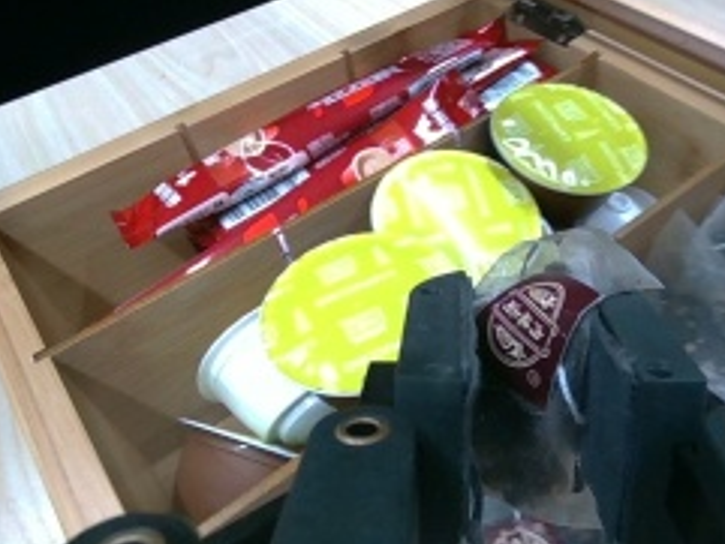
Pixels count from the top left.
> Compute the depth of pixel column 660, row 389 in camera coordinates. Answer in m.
0.068 metres
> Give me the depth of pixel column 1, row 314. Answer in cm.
19.5 centimetres
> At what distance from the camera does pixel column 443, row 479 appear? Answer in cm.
7.6 centimetres
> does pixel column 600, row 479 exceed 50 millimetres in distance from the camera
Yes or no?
yes
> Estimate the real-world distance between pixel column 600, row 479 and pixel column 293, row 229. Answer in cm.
13.9 centimetres
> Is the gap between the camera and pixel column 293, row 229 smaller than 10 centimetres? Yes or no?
no
